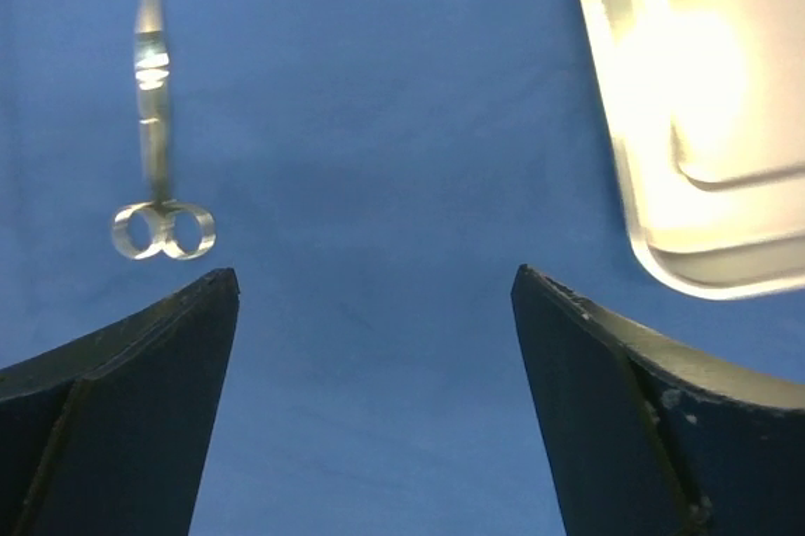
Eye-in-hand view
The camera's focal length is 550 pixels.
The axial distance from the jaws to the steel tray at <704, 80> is 0.11 m.
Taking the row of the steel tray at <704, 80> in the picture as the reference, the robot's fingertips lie below it.
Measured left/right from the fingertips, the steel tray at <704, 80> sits 0.14 m to the right.
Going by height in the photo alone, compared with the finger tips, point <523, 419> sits lower.
